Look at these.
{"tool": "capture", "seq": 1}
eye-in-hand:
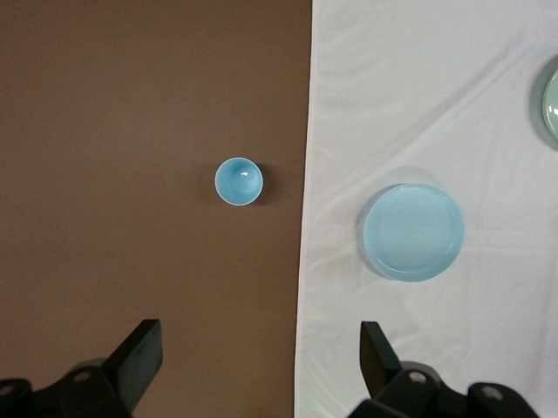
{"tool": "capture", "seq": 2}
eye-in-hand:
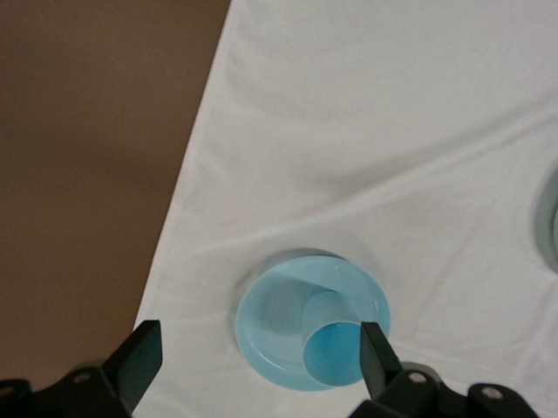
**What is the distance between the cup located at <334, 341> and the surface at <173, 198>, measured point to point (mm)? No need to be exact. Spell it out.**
two hundred forty-two millimetres

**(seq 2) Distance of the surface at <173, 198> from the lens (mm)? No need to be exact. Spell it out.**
three hundred seventy-five millimetres

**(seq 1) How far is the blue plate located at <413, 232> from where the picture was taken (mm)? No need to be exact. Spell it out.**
six hundred twenty-eight millimetres

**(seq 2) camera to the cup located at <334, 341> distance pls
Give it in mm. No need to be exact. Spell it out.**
three hundred eighty-four millimetres

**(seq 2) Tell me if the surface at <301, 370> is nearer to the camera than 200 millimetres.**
nope

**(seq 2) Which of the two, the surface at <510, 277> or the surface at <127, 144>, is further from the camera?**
the surface at <510, 277>

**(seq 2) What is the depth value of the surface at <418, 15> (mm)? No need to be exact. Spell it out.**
three hundred thirty-three millimetres

